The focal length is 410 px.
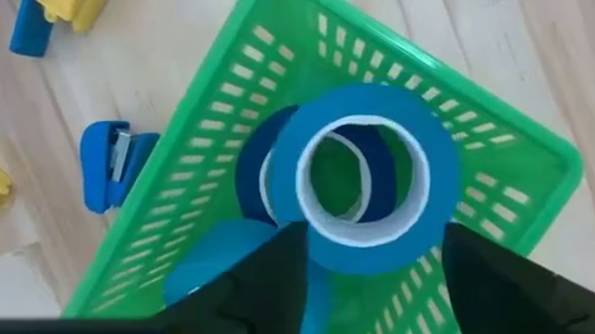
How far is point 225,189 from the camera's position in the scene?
181mm

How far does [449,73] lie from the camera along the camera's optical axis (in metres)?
0.112

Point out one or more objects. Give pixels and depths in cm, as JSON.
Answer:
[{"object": "blue tape roll", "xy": [363, 179], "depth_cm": 15.1}, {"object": "blue stapler", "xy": [111, 165], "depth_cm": 18.1}]

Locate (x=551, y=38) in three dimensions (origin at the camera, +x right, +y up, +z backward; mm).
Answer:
(105, 53, -159)

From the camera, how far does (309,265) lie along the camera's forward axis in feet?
0.475

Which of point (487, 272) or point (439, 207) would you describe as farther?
point (439, 207)

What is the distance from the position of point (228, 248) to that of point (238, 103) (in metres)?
0.051

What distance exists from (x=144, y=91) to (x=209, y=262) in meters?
0.089

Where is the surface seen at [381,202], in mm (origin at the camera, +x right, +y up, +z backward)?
(31, -13, -150)

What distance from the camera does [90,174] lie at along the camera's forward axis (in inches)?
7.09

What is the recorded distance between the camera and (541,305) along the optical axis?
0.059 meters

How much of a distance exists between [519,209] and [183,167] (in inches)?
4.36

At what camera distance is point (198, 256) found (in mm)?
149

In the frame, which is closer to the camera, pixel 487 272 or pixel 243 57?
pixel 487 272

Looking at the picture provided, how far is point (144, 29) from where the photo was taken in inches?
7.32

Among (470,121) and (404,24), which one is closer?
(470,121)

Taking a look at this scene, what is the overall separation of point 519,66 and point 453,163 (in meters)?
0.073

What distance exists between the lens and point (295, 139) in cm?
12.9
